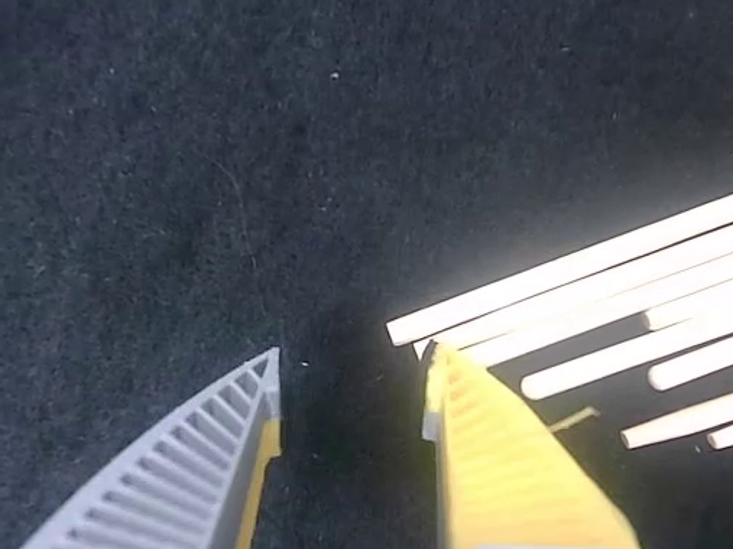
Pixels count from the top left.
Q: How far does the point at (505,194) lie from the point of view of this shot?
(1) 7.0cm
(2) 14.5cm
A: (2)
Q: Find the real distance, not the image one, between the point at (314,356) and the point at (505,194).
(1) 16.3cm
(2) 9.4cm
(3) 5.5cm
A: (3)
Q: the depth at the point at (392,468)?
(1) 5.1cm
(2) 8.6cm
(3) 14.5cm
(4) 24.4cm
A: (3)
Q: Of the point at (726,499) and the point at (615,520), which lies nearer to the camera?
(1) the point at (726,499)
(2) the point at (615,520)
A: (2)
Q: Can you tell how far the point at (107,215) is from the camera?
(1) 13.7cm
(2) 25.1cm
A: (1)
Q: Can you tell how far the point at (93,201) is from the camera?
(1) 9.6cm
(2) 13.7cm
A: (2)
Q: Let me check the distance from the point at (726,499) to the point at (93,201).
(1) 15.4cm
(2) 24.5cm
(3) 9.7cm
A: (1)
